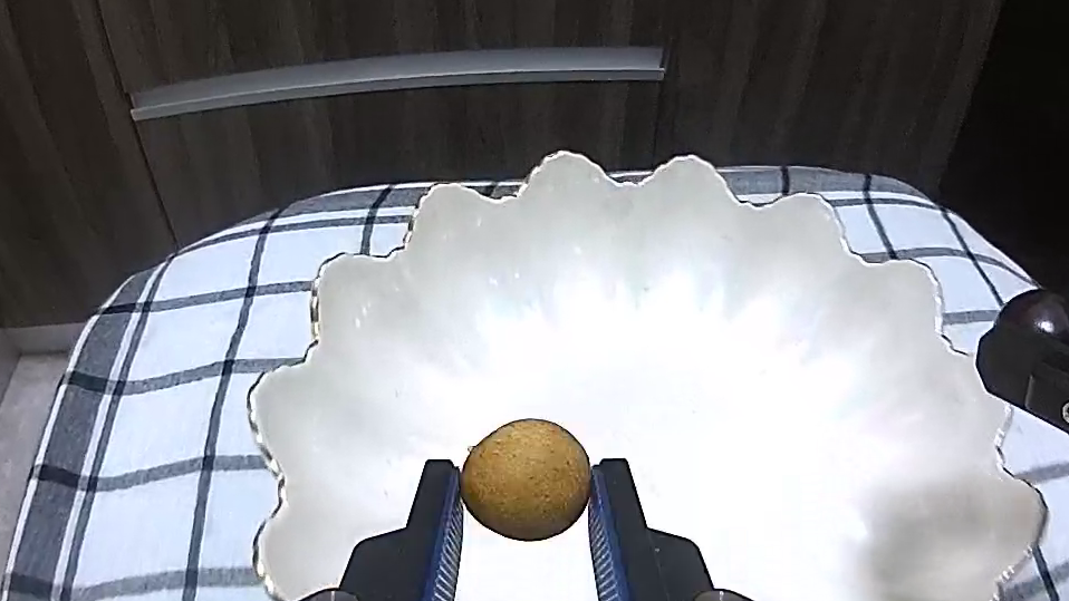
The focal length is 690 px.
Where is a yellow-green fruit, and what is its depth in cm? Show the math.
Position in the image: (522, 481)
Edge pixels: (484, 524), (572, 436)
Size in the image = √((572 - 484)² + (524 - 436)²) = 124 px
Real size ≈ 2.1 cm
Distance = focal length · real size / size in the image = 690 · 2.1 / 124 = 11.7 cm
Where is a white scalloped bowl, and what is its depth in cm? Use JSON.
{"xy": [796, 415], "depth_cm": 28.5}
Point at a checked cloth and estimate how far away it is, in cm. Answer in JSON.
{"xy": [151, 485], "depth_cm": 25.7}
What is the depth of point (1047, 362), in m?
0.12
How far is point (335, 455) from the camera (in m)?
0.23
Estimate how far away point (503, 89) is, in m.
0.68
